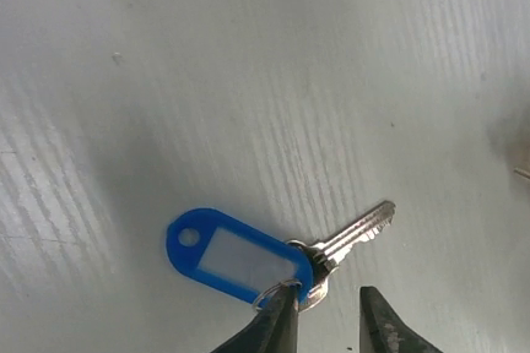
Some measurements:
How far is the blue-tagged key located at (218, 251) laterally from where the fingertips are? left: 33 mm
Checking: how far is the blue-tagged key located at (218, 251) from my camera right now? approximately 147 mm
